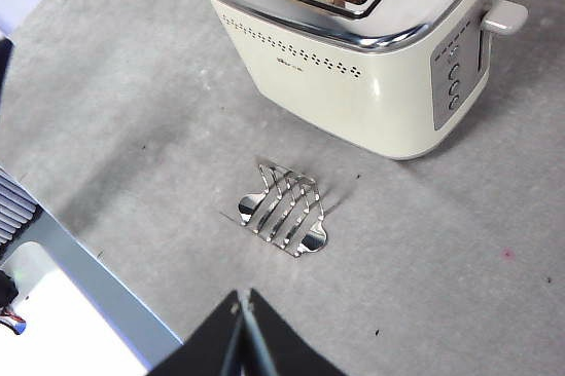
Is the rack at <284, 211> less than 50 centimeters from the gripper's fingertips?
Yep

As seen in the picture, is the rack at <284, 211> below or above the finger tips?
Above

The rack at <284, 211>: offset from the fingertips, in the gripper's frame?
Right 4.4 centimeters, down 10.9 centimeters, forward 36.4 centimeters

